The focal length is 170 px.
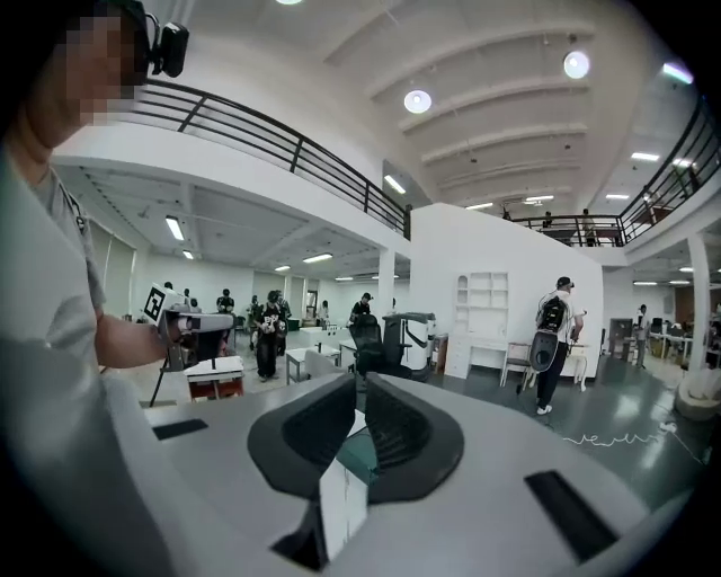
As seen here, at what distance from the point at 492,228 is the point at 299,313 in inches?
257.81

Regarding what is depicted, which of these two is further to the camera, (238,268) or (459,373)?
(238,268)

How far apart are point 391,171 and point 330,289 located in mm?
4613

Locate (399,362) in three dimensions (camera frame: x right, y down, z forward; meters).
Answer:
(0.469, 0.912, 2.023)

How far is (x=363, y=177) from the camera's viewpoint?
286.4cm

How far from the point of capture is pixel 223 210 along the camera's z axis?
6.770 feet

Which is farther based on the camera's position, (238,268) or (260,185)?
(238,268)

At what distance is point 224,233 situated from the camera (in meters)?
2.939

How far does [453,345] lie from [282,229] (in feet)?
12.118

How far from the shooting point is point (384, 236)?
3.117 metres

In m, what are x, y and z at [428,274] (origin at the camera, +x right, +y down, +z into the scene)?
(1.433, -0.335, 3.515)

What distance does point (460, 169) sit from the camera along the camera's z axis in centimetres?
471.3

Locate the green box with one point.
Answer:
[358, 453]

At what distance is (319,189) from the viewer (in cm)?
205.1

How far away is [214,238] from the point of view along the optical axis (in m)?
3.133

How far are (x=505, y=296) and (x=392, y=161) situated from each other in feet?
13.017

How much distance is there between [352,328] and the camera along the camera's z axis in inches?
81.23

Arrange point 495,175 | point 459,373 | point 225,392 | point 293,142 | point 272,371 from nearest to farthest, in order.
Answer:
point 225,392
point 293,142
point 459,373
point 272,371
point 495,175
